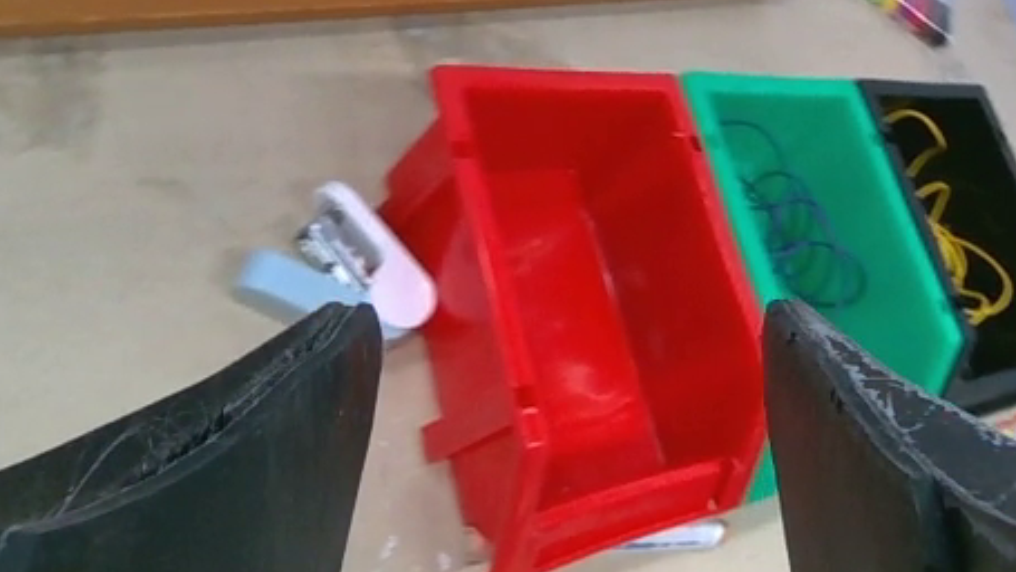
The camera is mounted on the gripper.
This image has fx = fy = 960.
> Tell me the move, in the camera's own directions (left/right, up/down, forward/back), that brings the red bin at (552, 206) to where the green bin at (789, 130) is. Roughly is fine.
right by 5 inches, up by 1 inch and forward by 2 inches
> right or left: to end up in the horizontal centre of the frame, which way does the black bin at (1014, 342) move?
left
> Is the red bin at (552, 206) thinner than 7.8 inches in width? Write 1 for yes and 0 for no.
1
> In image coordinates, must the black bin at (1014, 342) move up or down to reach the red bin at (552, 206)?
up
